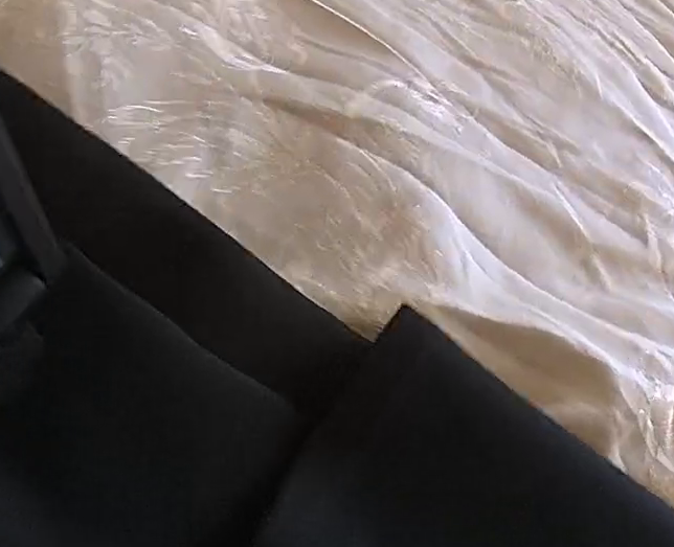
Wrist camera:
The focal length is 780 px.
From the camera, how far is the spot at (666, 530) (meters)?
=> About 0.169 meters.
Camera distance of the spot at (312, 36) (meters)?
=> About 0.294 meters.
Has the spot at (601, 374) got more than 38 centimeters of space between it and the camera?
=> Nope.
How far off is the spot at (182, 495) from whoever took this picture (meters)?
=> About 0.142 meters.
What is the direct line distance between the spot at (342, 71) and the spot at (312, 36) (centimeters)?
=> About 2.2 centimeters.
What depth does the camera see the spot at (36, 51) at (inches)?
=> About 8.8 inches.
